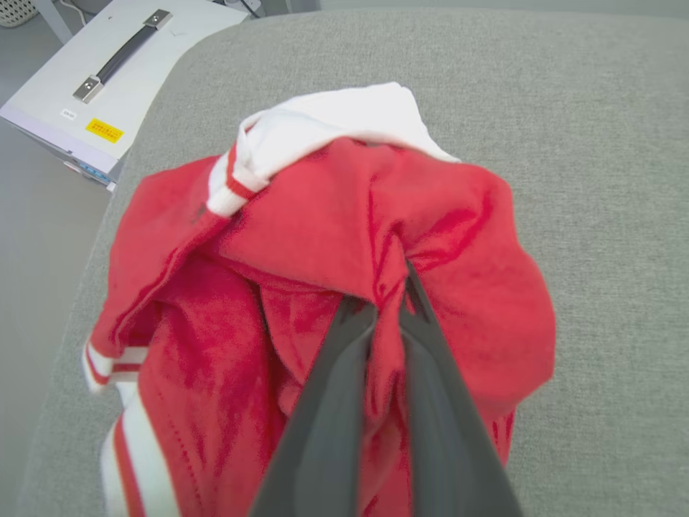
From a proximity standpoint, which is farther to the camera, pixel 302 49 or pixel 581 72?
pixel 302 49

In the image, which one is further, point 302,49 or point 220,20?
point 220,20

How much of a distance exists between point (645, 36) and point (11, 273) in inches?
35.16

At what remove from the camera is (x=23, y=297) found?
0.611 m

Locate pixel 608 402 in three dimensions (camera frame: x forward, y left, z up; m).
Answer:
(0.137, -0.109, -0.060)

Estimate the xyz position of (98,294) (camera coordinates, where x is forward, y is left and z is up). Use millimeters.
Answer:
(197, 133, -20)

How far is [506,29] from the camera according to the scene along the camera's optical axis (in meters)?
0.213

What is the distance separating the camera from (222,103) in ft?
0.743

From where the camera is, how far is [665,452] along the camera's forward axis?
128 millimetres

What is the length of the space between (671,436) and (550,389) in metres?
0.051

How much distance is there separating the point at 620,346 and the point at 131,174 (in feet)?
0.923

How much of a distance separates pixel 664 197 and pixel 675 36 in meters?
0.131

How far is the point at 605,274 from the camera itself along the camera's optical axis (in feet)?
0.495

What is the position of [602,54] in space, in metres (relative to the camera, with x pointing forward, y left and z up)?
(0.194, -0.158, 0.126)

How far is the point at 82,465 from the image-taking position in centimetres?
16.8

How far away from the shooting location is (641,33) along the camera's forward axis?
0.199m

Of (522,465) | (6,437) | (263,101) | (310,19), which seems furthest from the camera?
(6,437)

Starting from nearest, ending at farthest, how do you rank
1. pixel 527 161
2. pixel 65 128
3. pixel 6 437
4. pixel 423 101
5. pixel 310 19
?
pixel 527 161, pixel 423 101, pixel 310 19, pixel 65 128, pixel 6 437

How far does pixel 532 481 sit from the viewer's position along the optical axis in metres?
0.134

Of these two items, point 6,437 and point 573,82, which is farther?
point 6,437

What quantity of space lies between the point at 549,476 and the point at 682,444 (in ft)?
0.187

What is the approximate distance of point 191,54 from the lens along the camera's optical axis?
10.24 inches

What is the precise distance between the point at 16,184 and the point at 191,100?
2.211ft
